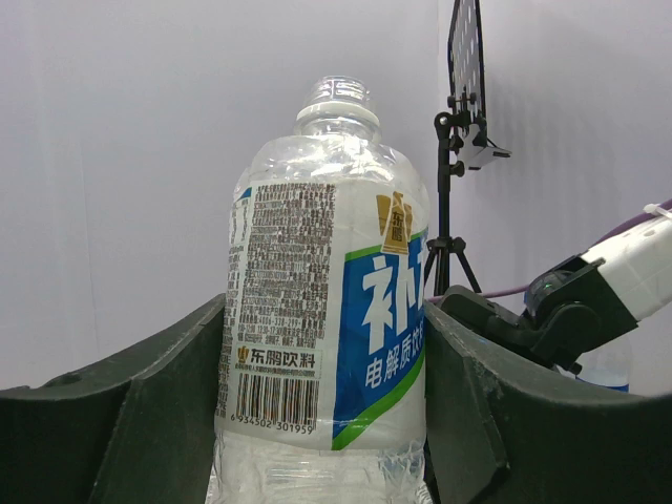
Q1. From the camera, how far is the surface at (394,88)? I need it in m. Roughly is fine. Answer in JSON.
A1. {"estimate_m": 0.90}

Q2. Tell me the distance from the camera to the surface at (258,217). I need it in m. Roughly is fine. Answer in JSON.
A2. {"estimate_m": 0.11}

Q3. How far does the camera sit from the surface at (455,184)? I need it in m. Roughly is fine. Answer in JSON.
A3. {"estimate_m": 1.00}

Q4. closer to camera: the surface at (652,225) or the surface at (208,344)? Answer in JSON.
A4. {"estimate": "surface at (208,344)"}

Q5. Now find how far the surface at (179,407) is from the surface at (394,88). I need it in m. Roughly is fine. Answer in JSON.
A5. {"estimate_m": 0.92}

